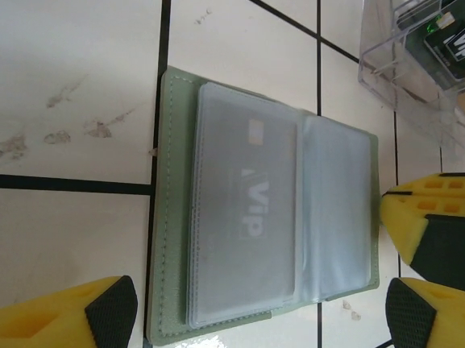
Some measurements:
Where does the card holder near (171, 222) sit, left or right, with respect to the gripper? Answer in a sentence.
With respect to the fingers, the card holder near (171, 222) is located on the left.
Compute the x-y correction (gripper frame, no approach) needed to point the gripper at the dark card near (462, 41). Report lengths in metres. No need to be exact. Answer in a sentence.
To center the dark card near (462, 41) on the tool axis, the gripper moves 0.14 m right and 0.06 m up.
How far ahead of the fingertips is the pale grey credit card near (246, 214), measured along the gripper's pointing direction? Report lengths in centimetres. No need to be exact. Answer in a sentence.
Along the tool axis, the pale grey credit card near (246, 214) sits beyond the tool tip by 5 cm.
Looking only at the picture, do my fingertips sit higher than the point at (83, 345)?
Yes.
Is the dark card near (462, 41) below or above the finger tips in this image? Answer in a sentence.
The dark card near (462, 41) appears above the finger tips in the image.
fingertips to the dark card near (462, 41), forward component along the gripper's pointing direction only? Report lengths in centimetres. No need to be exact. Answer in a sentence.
The fingertips would come level with the dark card near (462, 41) after a forward move of 17 cm.
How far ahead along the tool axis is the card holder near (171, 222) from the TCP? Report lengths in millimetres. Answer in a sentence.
The card holder near (171, 222) lies ahead of the gripper tips, along the gripper axis, by 32 mm.
